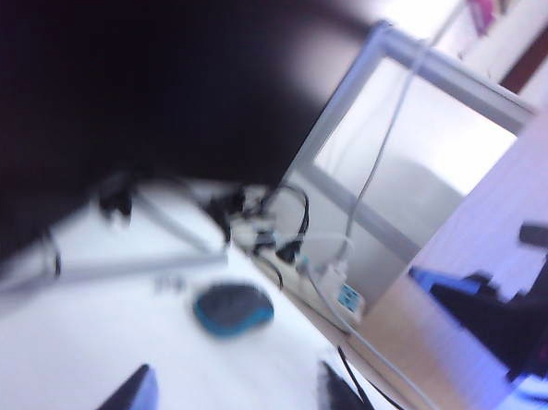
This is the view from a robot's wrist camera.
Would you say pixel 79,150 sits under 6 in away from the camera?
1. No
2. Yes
1.

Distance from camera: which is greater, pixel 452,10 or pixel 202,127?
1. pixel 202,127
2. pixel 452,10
2.

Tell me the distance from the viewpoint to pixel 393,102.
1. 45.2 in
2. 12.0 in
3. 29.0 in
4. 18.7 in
3.

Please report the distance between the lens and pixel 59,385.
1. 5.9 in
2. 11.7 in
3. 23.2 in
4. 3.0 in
2.

